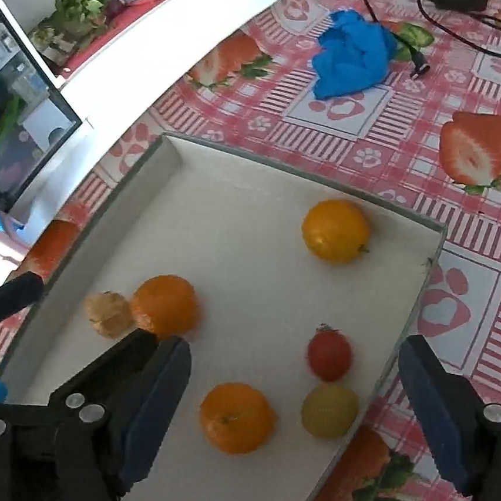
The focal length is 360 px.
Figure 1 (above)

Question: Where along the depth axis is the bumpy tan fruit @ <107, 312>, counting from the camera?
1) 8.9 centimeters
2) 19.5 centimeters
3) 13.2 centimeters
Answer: 2) 19.5 centimeters

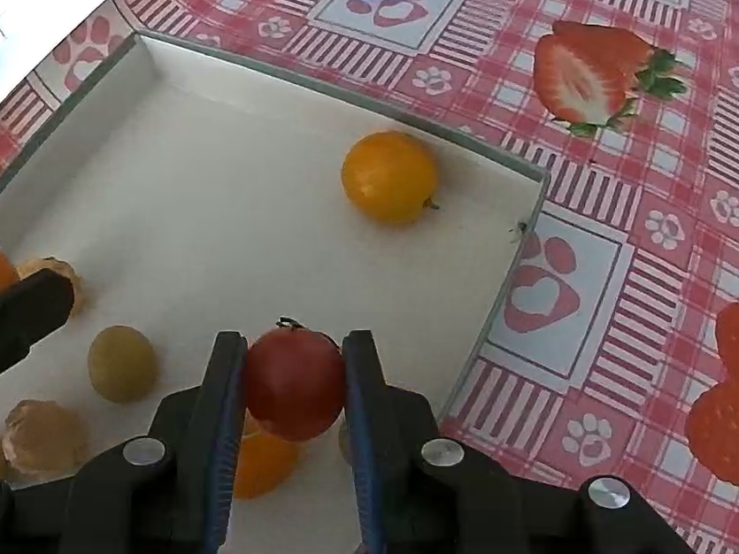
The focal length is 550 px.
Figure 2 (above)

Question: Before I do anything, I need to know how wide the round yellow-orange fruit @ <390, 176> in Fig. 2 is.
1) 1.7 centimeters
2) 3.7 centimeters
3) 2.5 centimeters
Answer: 2) 3.7 centimeters

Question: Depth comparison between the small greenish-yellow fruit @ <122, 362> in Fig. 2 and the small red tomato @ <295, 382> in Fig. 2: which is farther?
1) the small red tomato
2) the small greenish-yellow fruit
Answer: 2) the small greenish-yellow fruit

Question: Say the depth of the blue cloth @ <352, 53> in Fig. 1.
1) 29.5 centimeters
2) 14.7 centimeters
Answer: 1) 29.5 centimeters

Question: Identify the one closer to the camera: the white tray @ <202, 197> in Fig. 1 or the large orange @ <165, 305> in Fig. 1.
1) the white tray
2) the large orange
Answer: 2) the large orange

